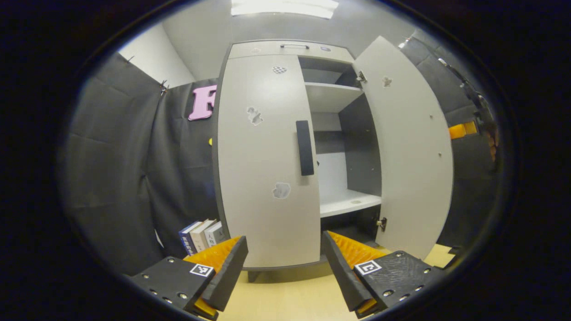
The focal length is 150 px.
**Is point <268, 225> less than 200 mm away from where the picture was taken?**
no

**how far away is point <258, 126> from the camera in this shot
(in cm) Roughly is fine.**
36 cm

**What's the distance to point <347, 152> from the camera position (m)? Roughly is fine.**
0.65 m

